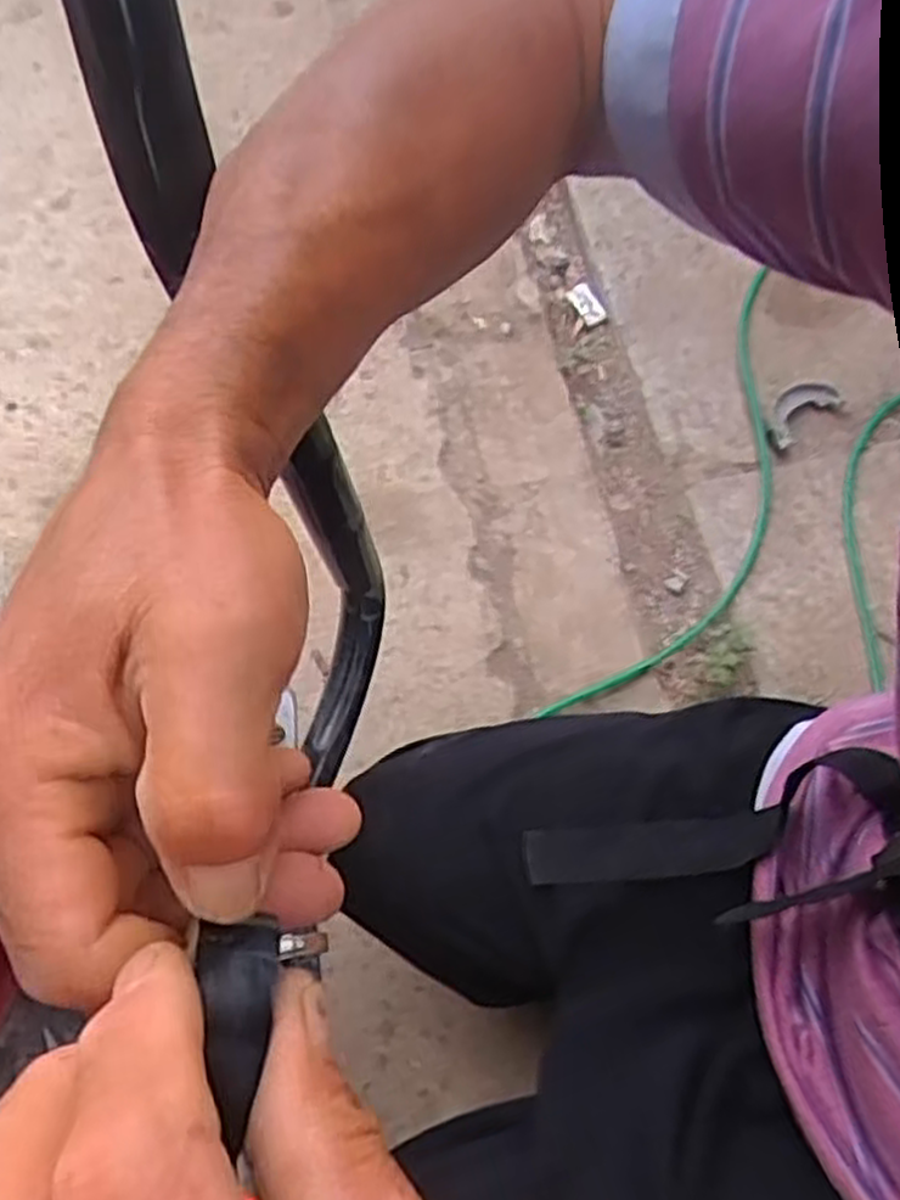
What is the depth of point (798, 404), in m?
1.020
